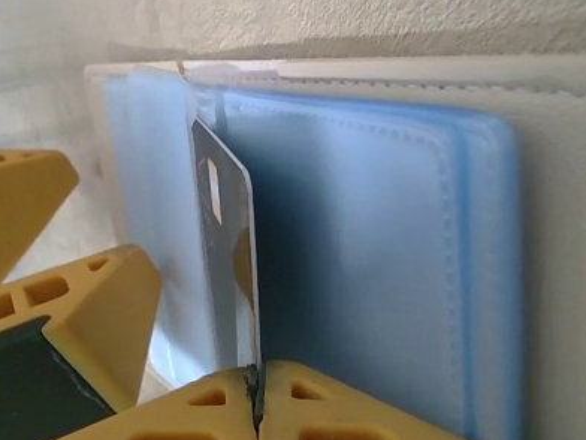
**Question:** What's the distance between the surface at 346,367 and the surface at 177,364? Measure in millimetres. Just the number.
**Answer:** 96

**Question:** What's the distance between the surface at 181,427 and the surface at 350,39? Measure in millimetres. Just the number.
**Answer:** 56

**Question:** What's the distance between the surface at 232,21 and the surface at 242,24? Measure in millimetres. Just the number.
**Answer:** 4

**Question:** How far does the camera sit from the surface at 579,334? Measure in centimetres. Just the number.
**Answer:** 6.6

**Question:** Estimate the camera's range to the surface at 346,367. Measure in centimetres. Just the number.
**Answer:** 10.1

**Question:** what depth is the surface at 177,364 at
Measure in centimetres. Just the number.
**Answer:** 18.4

